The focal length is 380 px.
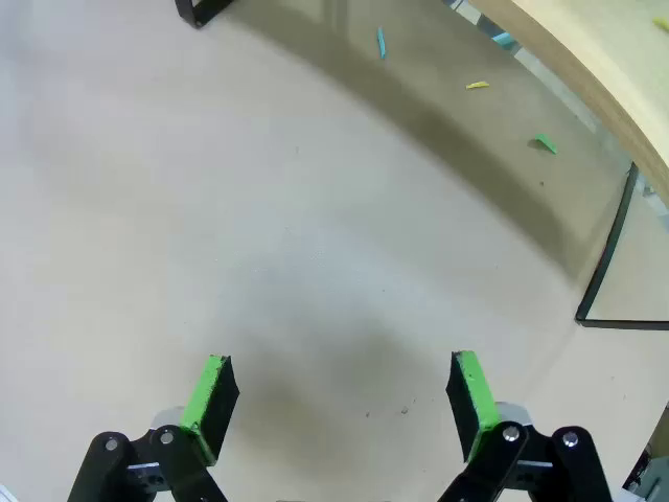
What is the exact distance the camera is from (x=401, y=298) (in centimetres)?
25.0

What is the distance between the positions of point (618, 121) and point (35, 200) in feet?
1.181

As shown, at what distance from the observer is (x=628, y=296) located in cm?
27.6

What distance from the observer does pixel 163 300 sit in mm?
231

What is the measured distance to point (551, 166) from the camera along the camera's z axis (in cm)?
27.7

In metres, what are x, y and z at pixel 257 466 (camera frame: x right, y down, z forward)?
(-0.053, 0.143, 0.229)

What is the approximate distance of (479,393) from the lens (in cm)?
11.0

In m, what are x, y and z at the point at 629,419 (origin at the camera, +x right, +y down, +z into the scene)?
(0.295, 0.161, 0.270)

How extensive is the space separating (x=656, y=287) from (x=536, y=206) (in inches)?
7.12

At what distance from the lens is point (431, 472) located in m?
0.242

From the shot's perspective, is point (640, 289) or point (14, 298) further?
point (640, 289)

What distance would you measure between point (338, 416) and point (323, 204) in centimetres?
14.3

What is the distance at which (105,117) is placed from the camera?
0.770ft

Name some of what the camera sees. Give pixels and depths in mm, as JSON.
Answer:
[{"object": "teal scrap", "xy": [382, 43], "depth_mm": 265}, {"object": "yellow scrap", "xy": [478, 85], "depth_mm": 274}]

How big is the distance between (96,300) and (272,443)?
156mm

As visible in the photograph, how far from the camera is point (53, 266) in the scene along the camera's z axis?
22.2cm

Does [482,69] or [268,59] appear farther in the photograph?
[482,69]

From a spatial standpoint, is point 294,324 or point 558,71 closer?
point 558,71
